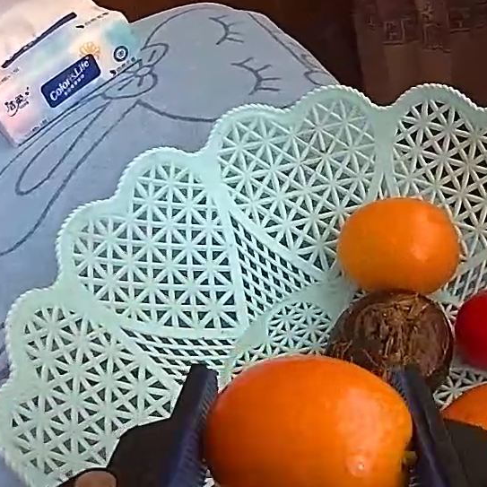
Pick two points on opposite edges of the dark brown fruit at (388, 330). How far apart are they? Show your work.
Physical size ≈ 3.8 cm
Endpoints: (345, 312), (451, 357)
Size in pixels = sqrt((451 - 345)^2 + (357 - 312)^2) = 115 px
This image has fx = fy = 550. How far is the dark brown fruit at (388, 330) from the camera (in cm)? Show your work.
Depth = focal length * physical size / size in pixels = 550 * 3.8 / 115 = 18.2 cm
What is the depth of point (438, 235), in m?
0.189
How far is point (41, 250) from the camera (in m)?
0.276
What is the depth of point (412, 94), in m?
0.216
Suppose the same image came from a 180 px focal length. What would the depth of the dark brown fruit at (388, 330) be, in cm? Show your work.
Depth = focal length * physical size / size in pixels = 180 * 3.8 / 115 = 5.9 cm
